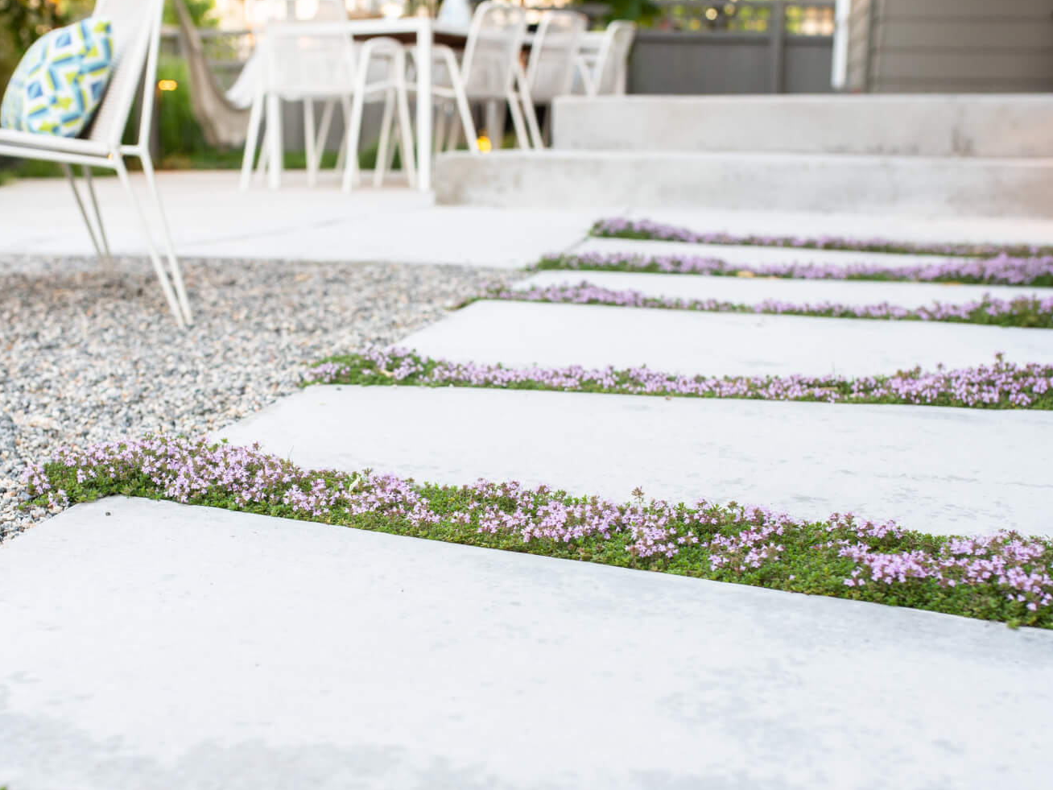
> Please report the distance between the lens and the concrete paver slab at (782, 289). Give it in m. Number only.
4.526
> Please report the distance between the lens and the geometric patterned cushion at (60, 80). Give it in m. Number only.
4.362
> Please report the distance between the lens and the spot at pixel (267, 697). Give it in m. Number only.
2.494
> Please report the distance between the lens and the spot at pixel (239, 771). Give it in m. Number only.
2.393
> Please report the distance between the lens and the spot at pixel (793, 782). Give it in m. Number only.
2.370
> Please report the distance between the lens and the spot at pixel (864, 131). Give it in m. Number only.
6.595
